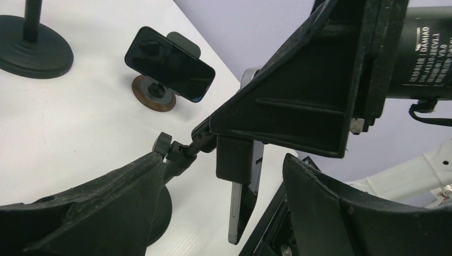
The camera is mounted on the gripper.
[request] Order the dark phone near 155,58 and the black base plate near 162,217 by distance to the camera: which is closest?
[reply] The black base plate sits closer.
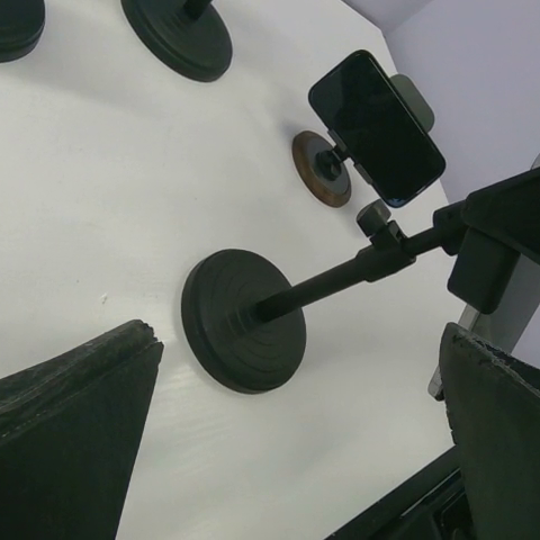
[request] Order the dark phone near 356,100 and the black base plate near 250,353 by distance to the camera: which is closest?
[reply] The black base plate sits closer.
